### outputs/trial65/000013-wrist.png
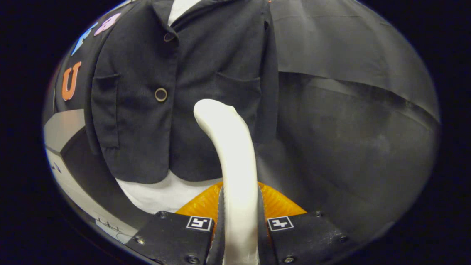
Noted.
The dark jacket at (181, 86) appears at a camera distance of 196 millimetres.
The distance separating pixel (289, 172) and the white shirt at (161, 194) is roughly 540 millimetres.
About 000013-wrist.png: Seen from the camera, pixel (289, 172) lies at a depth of 572 millimetres.
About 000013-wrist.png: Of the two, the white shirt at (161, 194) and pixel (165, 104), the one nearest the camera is pixel (165, 104).
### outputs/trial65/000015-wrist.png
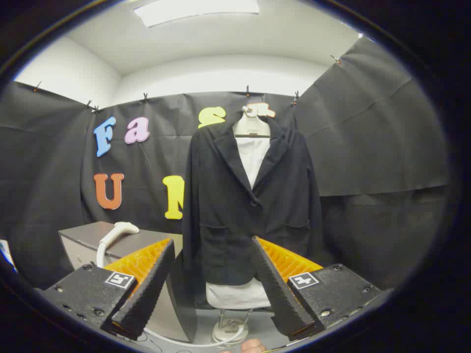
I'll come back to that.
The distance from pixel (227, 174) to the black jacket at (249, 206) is 125 millimetres.
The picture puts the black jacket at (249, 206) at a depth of 453 millimetres.
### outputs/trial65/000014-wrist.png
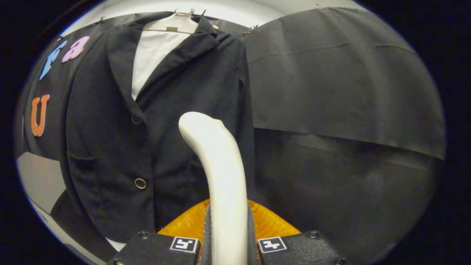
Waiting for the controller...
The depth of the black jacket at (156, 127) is 214 millimetres.
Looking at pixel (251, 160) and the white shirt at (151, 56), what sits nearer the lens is the white shirt at (151, 56).
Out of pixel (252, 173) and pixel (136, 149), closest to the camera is pixel (136, 149).
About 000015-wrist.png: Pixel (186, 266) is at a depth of 446 millimetres.
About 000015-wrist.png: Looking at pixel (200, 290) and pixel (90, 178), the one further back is pixel (90, 178).
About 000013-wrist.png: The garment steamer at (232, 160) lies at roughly 116 millimetres from the camera.
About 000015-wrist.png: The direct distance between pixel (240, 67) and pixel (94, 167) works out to 1639 millimetres.
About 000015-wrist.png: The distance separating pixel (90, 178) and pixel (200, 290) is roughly 1213 millimetres.
